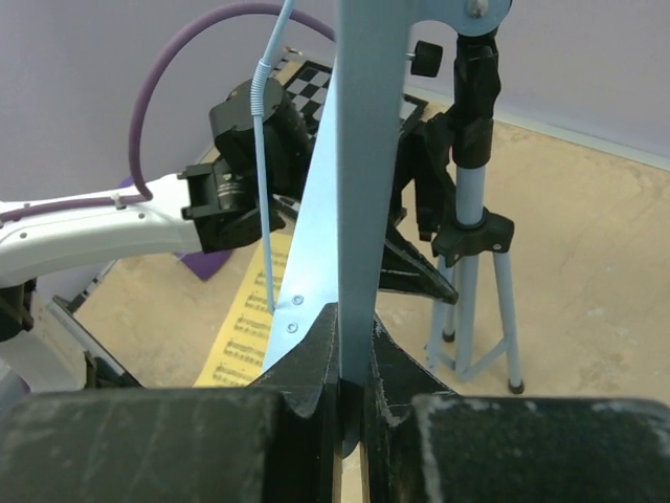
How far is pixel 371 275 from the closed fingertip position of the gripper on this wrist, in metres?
0.072

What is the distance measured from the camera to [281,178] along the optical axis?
39.8cm

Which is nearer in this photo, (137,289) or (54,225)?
(54,225)

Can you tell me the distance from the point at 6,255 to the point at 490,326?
55.4cm

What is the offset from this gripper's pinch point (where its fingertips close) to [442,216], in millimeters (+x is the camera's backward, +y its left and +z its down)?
(-239, -87, -58)

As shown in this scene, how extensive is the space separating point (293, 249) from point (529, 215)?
57.2cm

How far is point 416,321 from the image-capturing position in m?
0.659

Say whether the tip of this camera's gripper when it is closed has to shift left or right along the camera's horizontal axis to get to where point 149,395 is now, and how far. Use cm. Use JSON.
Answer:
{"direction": "left", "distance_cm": 1.9}

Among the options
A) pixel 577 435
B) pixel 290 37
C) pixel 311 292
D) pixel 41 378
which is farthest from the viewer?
pixel 290 37

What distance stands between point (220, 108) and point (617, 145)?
0.620m

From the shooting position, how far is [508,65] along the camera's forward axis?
2.341 feet

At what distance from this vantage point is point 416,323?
65.7 cm

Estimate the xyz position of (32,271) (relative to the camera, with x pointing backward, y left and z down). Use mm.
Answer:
(-420, 273, 19)

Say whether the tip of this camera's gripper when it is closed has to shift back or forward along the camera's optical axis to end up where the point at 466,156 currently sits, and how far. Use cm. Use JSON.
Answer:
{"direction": "forward", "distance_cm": 18.7}

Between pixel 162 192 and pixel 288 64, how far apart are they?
713 millimetres

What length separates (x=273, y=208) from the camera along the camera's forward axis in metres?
0.423

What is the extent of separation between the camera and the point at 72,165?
0.834 meters

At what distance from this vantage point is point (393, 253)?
0.357 meters

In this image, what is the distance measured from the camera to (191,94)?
0.952m

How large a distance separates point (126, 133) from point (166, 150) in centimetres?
9.4

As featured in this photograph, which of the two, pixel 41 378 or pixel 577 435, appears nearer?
pixel 577 435

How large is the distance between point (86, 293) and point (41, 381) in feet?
1.315

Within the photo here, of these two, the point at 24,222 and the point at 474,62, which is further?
the point at 24,222

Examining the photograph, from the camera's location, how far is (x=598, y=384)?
1.786 ft

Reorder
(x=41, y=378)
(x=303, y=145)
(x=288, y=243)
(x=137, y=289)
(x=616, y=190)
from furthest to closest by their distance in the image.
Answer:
(x=137, y=289) → (x=288, y=243) → (x=616, y=190) → (x=41, y=378) → (x=303, y=145)

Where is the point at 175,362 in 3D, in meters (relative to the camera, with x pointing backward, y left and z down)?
(-0.760, 0.264, 0.183)

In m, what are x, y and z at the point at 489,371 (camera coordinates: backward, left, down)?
(-0.594, -0.206, 0.160)
